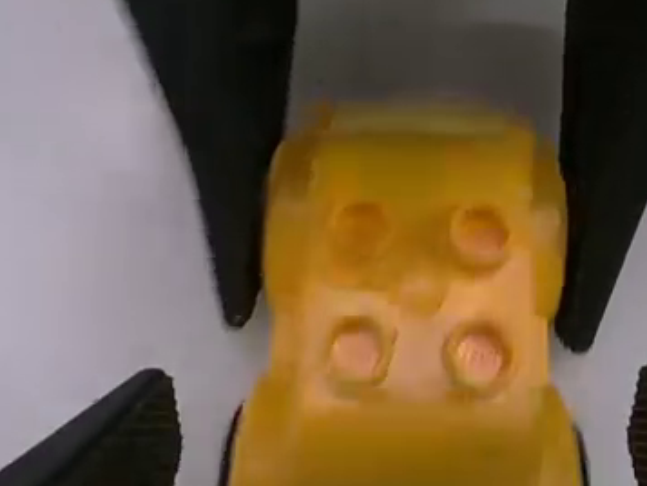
Question: How much space is there between your fingertips and the curved yellow block? Roughly is fine.
Answer: about 6 millimeters

